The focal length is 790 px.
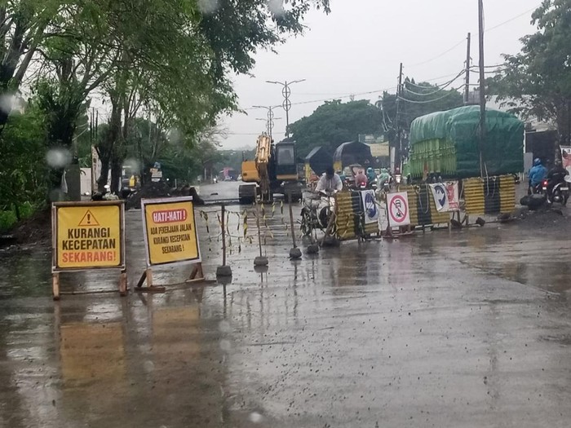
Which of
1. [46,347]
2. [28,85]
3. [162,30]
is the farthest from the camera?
[28,85]

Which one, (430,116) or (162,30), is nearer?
(162,30)

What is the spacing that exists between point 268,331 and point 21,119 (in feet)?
53.5

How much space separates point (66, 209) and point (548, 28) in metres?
35.0

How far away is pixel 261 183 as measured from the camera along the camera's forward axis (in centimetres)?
4200

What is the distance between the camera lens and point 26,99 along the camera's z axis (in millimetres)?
22656

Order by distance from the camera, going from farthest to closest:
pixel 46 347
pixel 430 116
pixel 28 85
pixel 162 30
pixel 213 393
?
pixel 430 116 > pixel 28 85 > pixel 162 30 > pixel 46 347 > pixel 213 393

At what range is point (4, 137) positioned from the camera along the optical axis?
2059 centimetres

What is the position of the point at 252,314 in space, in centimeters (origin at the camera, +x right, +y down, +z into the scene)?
(-41, 125, 982)

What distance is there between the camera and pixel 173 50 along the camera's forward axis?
14836 millimetres

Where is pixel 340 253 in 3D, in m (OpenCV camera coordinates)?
(1.14, 0.81, 16.41)

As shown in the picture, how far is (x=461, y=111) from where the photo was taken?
32.1m

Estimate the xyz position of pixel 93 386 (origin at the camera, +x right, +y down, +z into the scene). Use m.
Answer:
(-1.65, 1.48, 6.79)

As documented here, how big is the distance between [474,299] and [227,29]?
13652 mm

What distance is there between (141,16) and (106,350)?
7.03 m

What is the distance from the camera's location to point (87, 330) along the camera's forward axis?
917cm

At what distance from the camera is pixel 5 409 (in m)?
6.20

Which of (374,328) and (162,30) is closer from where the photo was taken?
(374,328)

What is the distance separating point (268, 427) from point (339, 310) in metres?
4.38

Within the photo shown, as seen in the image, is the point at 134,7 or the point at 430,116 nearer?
the point at 134,7

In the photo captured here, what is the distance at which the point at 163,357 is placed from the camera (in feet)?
25.3

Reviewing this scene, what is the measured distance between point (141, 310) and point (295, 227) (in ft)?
44.8

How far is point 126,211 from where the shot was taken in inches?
1446
